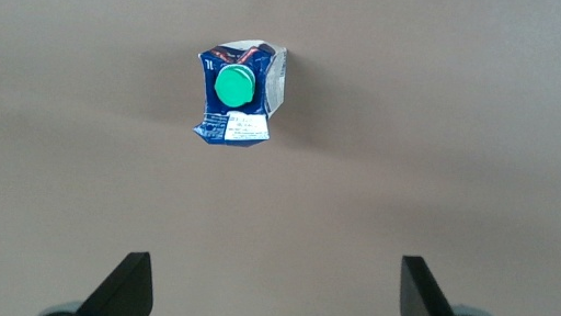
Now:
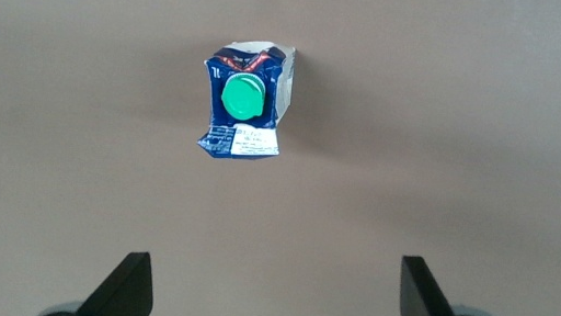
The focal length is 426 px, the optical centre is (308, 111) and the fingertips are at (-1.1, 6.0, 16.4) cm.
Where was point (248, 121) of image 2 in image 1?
[240, 108]
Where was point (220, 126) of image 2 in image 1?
[214, 114]
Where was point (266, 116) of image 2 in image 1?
[257, 103]
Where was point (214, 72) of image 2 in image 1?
[207, 65]
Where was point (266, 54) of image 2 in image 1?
[256, 48]
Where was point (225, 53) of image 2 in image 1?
[218, 49]
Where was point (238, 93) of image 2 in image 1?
[230, 82]
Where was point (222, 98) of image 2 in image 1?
[215, 87]
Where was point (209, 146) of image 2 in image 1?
[204, 132]
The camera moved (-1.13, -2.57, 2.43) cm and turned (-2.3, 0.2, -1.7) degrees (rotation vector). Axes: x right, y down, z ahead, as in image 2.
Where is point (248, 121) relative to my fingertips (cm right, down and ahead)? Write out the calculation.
Match in image 1: (240, 108)
Lens distortion: small
Corrected for the turn = (240, 108) rotated by (2.3, -0.2, 1.7) degrees = (239, 89)
Disparity in y = 89 - 121 = -32 px
Pixels from centre = 89 - 111 = -22 px
Depth = (focal length · move down - pixels from centre · move ahead) / disparity = (426 · (-2.57) - (-22) · 2.43) / (-32) = (-1094.82 - (-53.46)) / (-32) = -1041.36 / (-32) = 32.5 cm
Right of the camera = (x - centre x) · depth / focal length = (248 - 308) · 32.5 / 426 = -4.6 cm
Down from the camera = (y - centre y) · depth / focal length = (121 - 111) · 32.5 / 426 = 0.8 cm
Offset = (right, down, depth) - fingertips = (-4.6, 0.8, 32.5) - (-1.1, 6.0, 16.4) = (-3.5, -5.2, 16.1) cm
Would closing now pinch that exact spot? no
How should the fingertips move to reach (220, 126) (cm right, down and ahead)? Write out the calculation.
Match in image 1: (214, 114)
Lens distortion: small
Corrected for the turn = (214, 114) rotated by (2.3, -0.2, 1.7) degrees = (213, 94)
Disparity in y = 94 - 126 = -32 px
Pixels from centre = 94 - 111 = -17 px
Depth = (focal length · move down - pixels from centre · move ahead) / disparity = (426 · (-2.57) - (-17) · 2.43) / (-32) = (-1094.82 - (-41.31)) / (-32) = -1053.51 / (-32) = 32.9 cm
Right of the camera = (x - centre x) · depth / focal length = (220 - 308) · 32.9 / 426 = -6.8 cm
Down from the camera = (y - centre y) · depth / focal length = (126 - 111) · 32.9 / 426 = 1.2 cm
Offset = (right, down, depth) - fingertips = (-6.8, 1.2, 32.9) - (-1.1, 6.0, 16.4) = (-5.7, -4.8, 16.5) cm
Would closing now pinch that exact spot? no
